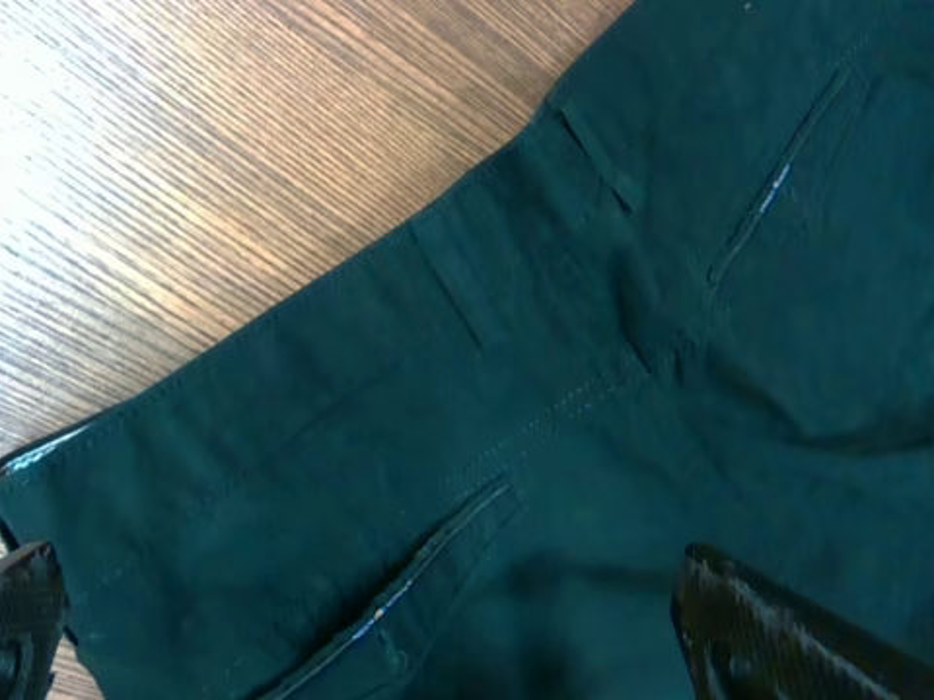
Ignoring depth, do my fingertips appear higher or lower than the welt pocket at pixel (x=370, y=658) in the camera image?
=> higher
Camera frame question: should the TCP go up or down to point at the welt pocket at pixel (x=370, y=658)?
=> down
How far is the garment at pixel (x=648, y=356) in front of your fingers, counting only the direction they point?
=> 15.3 cm
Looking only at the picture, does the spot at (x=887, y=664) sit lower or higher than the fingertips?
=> lower
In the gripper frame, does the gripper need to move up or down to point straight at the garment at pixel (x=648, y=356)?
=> down
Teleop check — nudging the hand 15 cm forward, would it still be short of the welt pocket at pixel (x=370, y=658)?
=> no
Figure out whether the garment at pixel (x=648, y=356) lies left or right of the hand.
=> right
